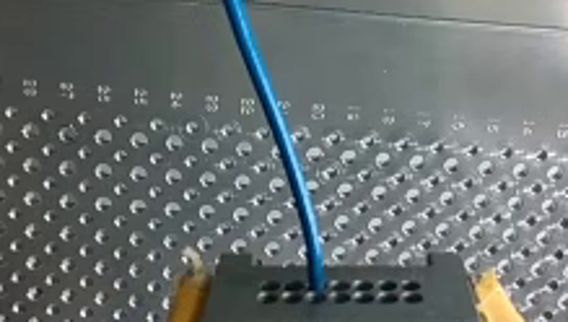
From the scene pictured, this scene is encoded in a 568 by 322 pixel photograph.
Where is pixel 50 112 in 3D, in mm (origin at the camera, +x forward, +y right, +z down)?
(448, -130, -27)

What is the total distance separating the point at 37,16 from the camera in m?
0.43

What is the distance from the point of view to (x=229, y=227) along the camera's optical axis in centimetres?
46.1

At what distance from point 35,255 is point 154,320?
8.0 cm

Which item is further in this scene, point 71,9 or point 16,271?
point 16,271

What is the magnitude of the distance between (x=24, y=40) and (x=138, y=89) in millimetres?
65

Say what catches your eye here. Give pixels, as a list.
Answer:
- cable (260,81)
- dark grey connector (341,289)

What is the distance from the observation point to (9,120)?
1.475ft

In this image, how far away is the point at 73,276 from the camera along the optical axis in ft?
1.55

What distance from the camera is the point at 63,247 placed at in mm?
468

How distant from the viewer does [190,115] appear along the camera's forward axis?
1.456 ft

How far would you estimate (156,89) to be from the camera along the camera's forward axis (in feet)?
1.45

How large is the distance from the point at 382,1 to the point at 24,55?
197 mm

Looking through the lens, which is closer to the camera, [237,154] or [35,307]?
[237,154]

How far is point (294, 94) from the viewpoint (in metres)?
0.44

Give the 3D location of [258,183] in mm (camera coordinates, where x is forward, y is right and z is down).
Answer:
(452, -15, 13)

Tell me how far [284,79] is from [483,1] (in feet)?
0.38

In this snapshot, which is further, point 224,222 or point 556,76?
point 224,222
